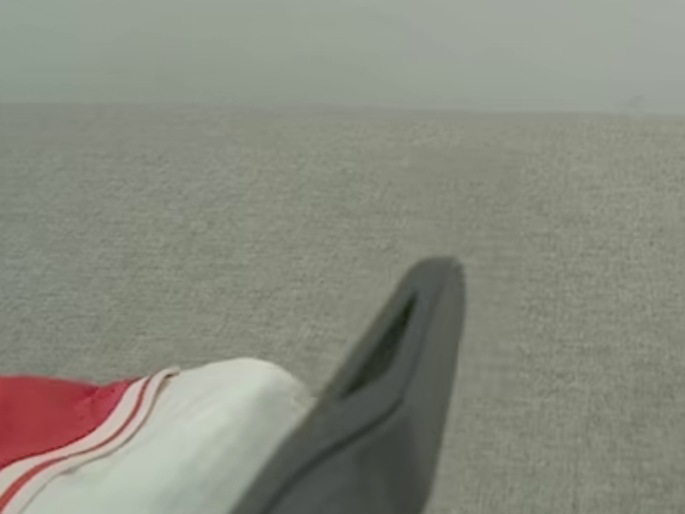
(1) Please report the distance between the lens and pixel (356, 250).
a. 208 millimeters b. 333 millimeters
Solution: b.
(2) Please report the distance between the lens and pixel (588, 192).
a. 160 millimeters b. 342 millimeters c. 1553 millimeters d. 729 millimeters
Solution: b.
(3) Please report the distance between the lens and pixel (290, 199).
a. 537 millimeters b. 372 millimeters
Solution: b.
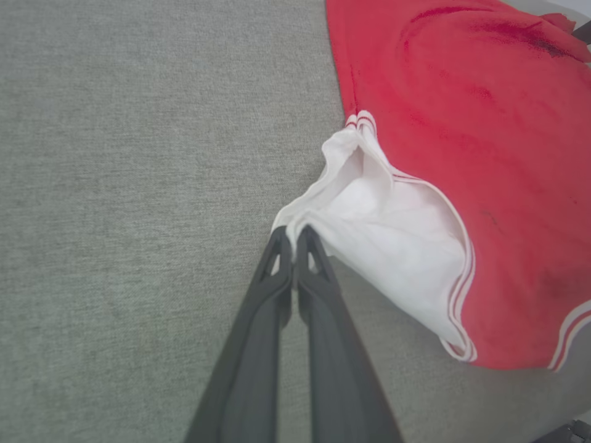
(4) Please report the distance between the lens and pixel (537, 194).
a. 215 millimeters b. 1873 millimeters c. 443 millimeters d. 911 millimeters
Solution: a.
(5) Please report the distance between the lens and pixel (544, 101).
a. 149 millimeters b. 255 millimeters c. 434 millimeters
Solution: b.
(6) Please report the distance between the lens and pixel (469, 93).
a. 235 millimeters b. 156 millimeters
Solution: a.
